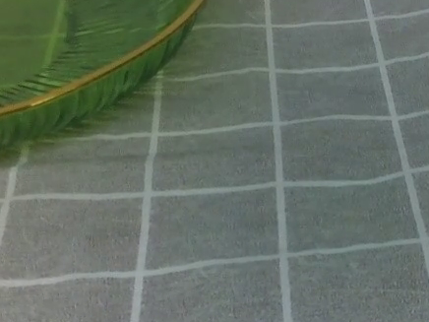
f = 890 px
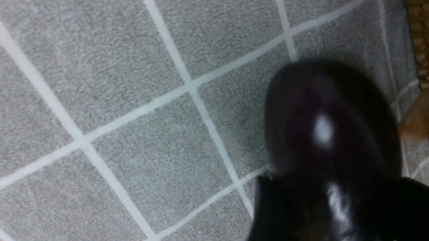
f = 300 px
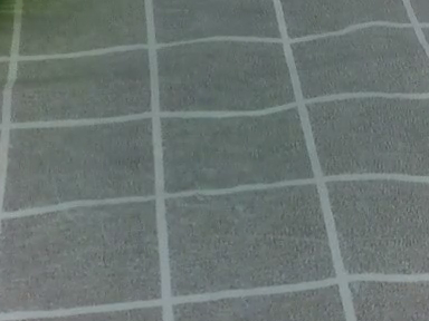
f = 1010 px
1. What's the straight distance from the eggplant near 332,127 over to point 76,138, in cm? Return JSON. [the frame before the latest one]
{"result_cm": 7.8}
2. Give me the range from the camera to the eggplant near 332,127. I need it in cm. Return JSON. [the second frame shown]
{"result_cm": 9.1}
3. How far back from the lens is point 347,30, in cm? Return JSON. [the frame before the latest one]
{"result_cm": 11.4}
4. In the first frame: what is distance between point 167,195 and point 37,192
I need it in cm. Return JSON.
{"result_cm": 4.8}
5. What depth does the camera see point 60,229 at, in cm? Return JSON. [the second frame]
{"result_cm": 10.3}
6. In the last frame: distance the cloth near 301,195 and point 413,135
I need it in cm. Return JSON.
{"result_cm": 4.4}
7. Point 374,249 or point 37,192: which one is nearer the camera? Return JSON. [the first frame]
{"result": "point 374,249"}
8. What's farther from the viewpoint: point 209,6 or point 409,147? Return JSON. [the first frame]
{"result": "point 209,6"}
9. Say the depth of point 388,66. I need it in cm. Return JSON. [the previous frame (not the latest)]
{"result_cm": 12.7}
